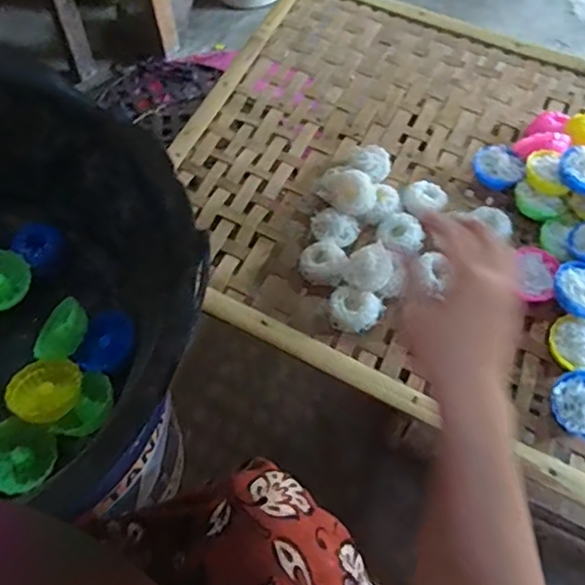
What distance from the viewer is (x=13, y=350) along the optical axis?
21.13 inches

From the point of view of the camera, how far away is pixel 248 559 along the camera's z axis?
0.46 metres

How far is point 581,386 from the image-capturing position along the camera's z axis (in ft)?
1.81

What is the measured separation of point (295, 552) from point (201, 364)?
0.47m

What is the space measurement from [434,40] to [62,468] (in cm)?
76.8

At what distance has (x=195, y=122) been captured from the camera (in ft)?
2.51

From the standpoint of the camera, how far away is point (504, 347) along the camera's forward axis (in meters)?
0.38

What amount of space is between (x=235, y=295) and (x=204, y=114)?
285mm

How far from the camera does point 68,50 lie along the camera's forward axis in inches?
51.38

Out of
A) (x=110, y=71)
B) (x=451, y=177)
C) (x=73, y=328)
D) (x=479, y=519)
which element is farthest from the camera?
(x=110, y=71)

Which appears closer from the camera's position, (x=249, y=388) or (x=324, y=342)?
(x=324, y=342)

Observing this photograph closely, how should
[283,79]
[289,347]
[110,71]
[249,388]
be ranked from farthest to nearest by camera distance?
[110,71]
[249,388]
[283,79]
[289,347]

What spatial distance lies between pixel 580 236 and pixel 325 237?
10.54 inches

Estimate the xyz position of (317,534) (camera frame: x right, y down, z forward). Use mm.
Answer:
(21, 204, 492)

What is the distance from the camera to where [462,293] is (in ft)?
1.27

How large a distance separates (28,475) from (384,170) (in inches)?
19.80

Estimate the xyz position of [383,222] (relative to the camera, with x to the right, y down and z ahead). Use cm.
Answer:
(10.4, -8.1, 66.2)

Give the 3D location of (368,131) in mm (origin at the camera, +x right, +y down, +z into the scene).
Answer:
(101, -215, 765)

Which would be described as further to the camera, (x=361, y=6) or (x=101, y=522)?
(x=361, y=6)

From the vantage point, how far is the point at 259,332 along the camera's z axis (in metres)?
0.60

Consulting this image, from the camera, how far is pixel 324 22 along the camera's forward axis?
88.5 centimetres

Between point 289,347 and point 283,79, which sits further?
point 283,79

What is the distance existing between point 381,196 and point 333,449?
1.366ft
